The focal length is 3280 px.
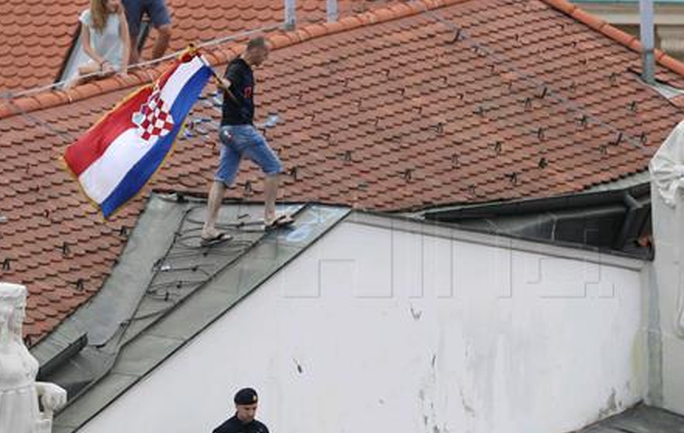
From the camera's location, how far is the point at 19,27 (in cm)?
4191

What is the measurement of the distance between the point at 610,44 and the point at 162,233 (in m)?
9.18

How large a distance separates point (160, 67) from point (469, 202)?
15.1ft

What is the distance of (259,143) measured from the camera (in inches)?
1202

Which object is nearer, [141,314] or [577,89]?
[141,314]

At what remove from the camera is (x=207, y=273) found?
2969 centimetres

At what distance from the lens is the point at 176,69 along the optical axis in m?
30.7

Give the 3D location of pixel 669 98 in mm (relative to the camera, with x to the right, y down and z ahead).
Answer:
(3703, -1334, 37096)

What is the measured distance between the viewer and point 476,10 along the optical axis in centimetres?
3855

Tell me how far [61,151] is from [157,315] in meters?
4.17

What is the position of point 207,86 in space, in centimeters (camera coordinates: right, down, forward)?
(-143, -138, 3470)

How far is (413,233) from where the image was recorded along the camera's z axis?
3123 cm

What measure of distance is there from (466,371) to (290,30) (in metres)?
7.37

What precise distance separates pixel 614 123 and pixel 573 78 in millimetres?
1310

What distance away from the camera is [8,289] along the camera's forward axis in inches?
994

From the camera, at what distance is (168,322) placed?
2887 cm

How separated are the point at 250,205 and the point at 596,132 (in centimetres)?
586

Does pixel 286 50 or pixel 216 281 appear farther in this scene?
pixel 286 50

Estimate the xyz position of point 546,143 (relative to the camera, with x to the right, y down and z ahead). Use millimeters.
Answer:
(2193, -781, 35127)

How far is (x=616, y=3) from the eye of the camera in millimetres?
49392
